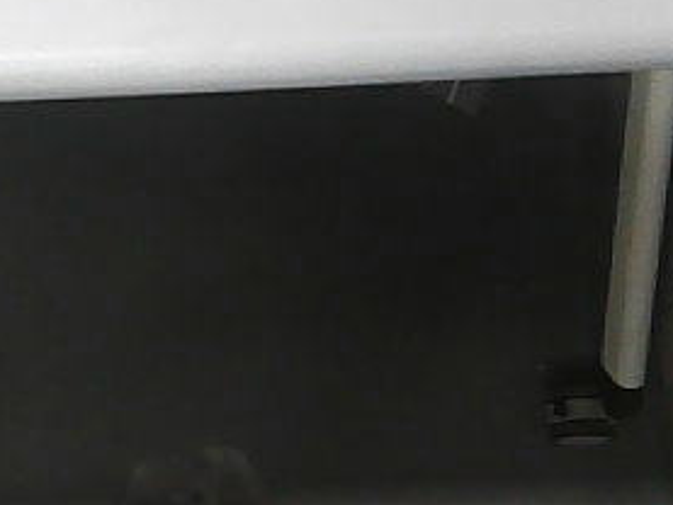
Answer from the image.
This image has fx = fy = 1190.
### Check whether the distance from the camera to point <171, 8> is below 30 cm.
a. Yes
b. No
b.

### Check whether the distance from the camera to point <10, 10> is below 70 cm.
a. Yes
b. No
a.

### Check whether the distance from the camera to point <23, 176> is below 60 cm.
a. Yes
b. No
b.

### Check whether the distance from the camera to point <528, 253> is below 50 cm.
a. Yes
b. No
b.

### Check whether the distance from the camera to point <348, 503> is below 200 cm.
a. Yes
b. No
a.

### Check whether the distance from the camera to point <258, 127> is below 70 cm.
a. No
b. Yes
a.

